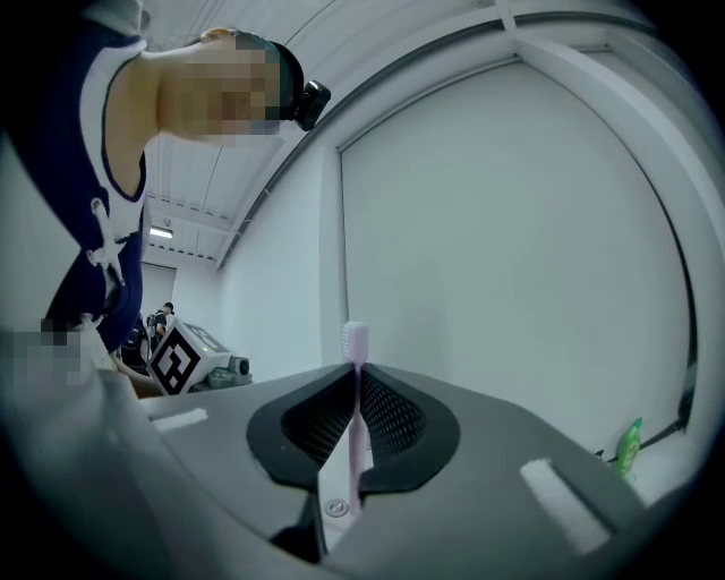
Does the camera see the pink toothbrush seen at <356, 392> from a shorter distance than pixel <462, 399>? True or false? False.
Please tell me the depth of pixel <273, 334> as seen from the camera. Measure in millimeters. 1009 millimeters.
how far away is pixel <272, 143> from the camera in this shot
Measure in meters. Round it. 1.26 meters.
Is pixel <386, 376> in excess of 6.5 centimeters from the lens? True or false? True.
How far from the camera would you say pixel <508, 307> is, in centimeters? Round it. 44 centimeters.
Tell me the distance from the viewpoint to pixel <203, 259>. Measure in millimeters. 3150 millimeters.
